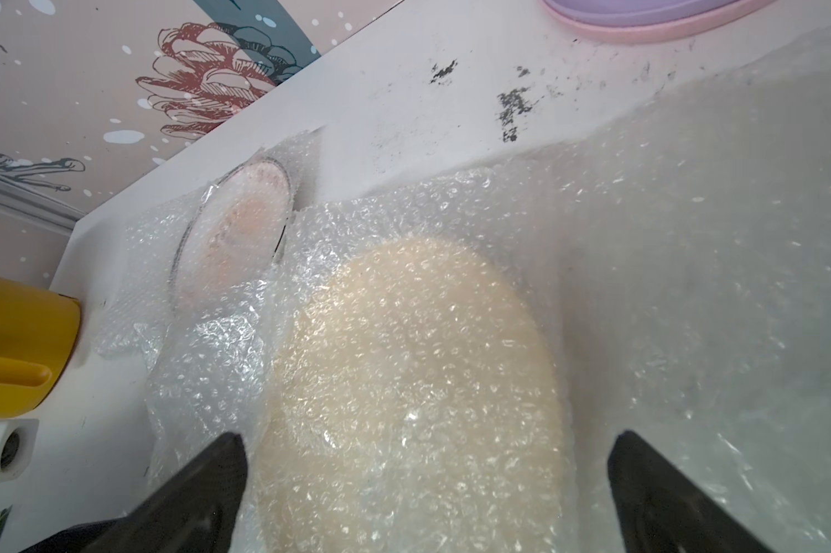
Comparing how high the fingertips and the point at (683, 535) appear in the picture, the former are higher.
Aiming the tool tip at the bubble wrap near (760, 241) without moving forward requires 15.9 centimeters to the right and 0.7 centimeters up.
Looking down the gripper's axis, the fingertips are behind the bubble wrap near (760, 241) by 9.9 centimeters.
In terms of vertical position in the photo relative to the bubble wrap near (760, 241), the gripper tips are further down.
